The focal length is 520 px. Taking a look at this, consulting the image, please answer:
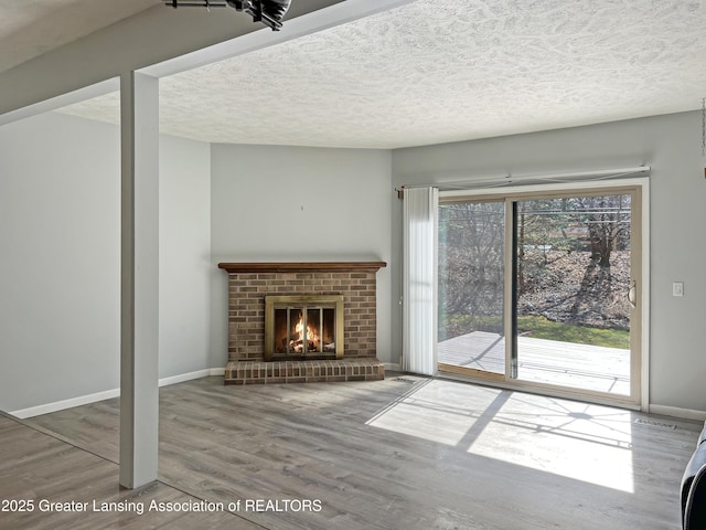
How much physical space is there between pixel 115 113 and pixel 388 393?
11.7 feet

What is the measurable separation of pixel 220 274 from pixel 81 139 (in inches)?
75.9

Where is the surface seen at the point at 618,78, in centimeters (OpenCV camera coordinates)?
(181, -127, 357)

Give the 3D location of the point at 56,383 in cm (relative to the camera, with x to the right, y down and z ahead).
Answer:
(-258, 103, 455)

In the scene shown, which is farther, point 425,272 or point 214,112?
point 425,272

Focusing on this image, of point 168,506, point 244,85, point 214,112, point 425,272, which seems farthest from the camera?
point 425,272

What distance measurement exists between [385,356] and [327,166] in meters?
2.29

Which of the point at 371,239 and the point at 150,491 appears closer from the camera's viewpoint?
the point at 150,491

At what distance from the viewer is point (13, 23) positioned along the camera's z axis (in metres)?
2.90

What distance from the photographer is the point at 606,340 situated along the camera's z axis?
189 inches

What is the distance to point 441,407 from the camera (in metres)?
4.59

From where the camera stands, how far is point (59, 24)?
9.63ft

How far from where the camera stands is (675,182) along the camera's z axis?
14.4 feet

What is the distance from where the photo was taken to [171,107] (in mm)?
4422

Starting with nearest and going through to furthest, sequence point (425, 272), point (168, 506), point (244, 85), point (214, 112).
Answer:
point (168, 506), point (244, 85), point (214, 112), point (425, 272)

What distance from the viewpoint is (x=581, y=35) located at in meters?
2.90

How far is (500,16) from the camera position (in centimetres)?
267

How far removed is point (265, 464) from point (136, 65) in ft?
8.22

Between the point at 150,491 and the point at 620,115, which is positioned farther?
the point at 620,115

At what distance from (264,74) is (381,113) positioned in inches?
49.4

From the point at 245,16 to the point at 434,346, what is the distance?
4.14 meters

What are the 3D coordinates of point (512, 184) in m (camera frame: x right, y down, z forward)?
(1.60, -0.80, 5.24)

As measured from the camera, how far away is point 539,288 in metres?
5.18
